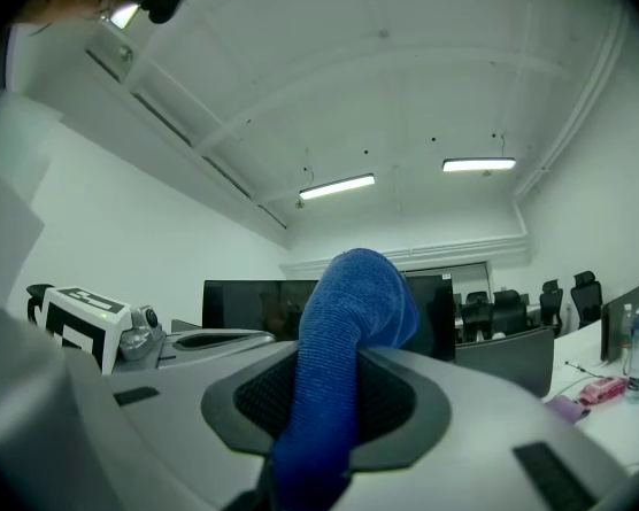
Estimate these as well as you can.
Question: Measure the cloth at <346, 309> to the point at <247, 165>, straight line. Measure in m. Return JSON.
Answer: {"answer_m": 3.38}

